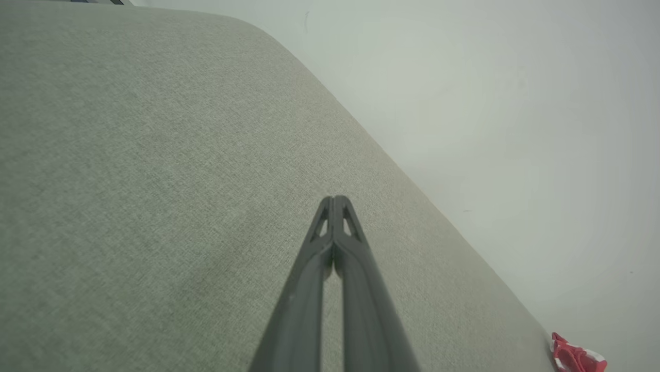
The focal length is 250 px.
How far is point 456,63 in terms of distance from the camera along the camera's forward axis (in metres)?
0.50

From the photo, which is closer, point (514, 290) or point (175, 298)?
point (175, 298)

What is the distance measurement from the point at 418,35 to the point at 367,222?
0.45 metres

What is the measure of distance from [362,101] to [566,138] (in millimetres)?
446

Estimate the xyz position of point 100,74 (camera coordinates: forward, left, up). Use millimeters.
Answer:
(172, 166, 89)

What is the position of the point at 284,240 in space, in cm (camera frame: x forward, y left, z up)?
(19.2, 3.4, -3.4)

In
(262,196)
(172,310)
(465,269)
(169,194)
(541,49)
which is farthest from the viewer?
(541,49)

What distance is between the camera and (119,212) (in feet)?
0.45

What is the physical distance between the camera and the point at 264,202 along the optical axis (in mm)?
198

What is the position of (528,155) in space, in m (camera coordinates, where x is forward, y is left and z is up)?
(0.542, -0.448, 0.091)

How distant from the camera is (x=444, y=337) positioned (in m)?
0.25

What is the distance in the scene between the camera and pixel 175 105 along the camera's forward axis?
0.647ft

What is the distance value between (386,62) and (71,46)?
516 mm

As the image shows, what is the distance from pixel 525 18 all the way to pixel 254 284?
24.92 inches

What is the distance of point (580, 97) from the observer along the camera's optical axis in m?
0.47

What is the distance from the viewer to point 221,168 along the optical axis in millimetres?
191

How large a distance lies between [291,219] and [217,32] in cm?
27.5

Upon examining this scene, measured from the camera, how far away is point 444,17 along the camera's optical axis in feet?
1.55

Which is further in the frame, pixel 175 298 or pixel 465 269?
pixel 465 269

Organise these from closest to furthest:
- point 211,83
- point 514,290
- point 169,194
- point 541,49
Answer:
point 169,194
point 211,83
point 541,49
point 514,290

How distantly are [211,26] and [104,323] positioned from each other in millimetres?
346

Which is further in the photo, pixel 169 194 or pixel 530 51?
pixel 530 51

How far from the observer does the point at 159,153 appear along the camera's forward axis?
16.7cm
